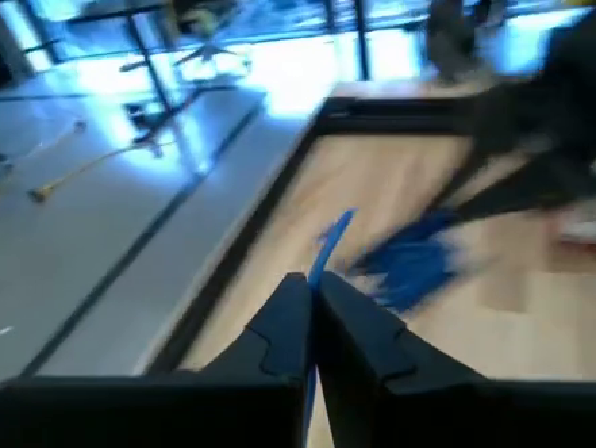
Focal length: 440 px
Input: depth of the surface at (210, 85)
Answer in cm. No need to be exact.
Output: roughly 331 cm
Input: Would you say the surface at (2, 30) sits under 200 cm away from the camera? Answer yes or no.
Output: no
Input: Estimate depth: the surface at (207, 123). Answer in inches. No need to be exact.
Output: roughly 110 in
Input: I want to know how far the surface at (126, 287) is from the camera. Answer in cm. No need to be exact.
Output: roughly 174 cm
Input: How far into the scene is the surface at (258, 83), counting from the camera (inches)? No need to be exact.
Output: roughly 125 in
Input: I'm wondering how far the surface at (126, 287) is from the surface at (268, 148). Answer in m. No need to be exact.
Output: roughly 1.10 m
